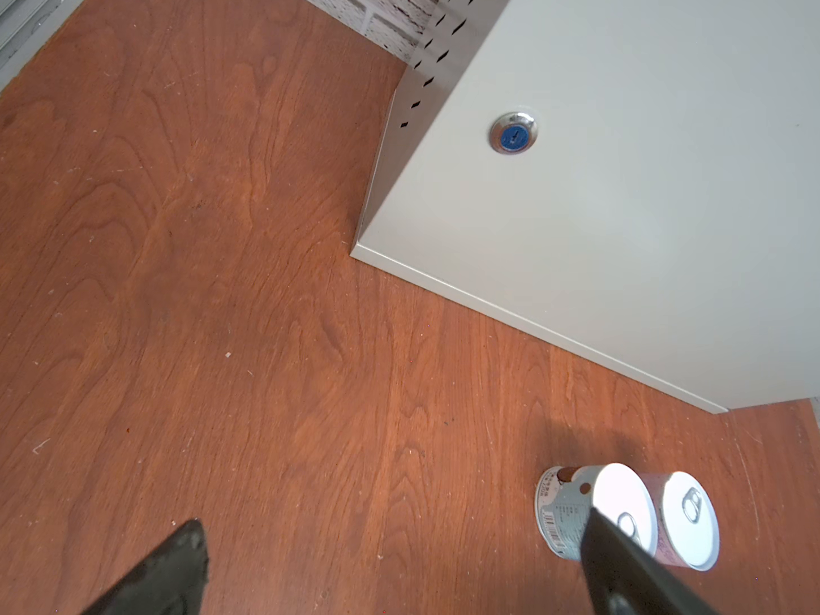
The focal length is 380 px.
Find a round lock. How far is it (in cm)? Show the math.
Pixel: (513, 134)
Endpoints: (490, 133), (536, 133)
Span in the image = 536 − 490 = 46 px
Real span ≈ 2.6 cm
Distance = focal length × real span ÷ span in the image = 380 × 2.6 ÷ 46 = 21.5 cm
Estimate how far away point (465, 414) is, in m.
0.352
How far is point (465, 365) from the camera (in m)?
0.370
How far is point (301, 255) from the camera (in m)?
0.334
